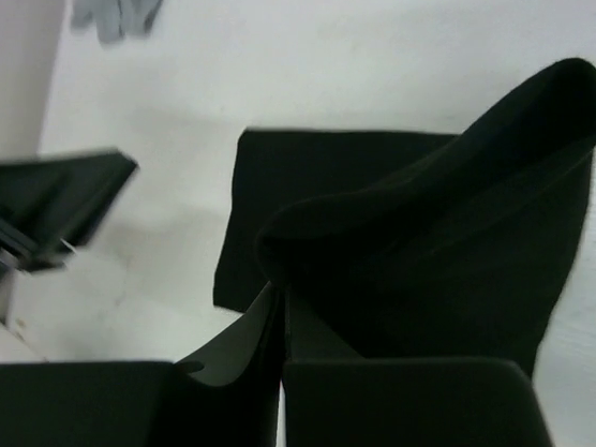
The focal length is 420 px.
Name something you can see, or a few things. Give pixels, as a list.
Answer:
- clothes [448,208]

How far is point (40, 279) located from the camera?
592mm

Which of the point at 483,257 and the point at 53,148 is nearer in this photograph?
the point at 483,257

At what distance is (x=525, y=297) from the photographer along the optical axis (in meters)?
0.234

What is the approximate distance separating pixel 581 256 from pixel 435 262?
93 millimetres

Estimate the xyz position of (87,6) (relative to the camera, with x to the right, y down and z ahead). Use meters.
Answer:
(-0.282, -0.290, 0.565)

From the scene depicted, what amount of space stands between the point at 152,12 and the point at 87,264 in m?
0.317

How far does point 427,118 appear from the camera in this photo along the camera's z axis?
29.5 centimetres

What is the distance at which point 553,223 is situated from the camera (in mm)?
231

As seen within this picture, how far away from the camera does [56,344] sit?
54.5 centimetres

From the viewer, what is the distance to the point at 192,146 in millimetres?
437

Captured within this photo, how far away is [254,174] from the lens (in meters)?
0.371

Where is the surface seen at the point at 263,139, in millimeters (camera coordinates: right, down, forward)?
(-31, -73, 372)

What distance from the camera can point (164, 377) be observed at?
0.033 meters

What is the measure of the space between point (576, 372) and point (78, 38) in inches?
27.51

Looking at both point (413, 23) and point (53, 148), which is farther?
point (53, 148)

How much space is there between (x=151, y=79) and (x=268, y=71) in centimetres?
18.0

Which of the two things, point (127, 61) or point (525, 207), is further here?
point (127, 61)
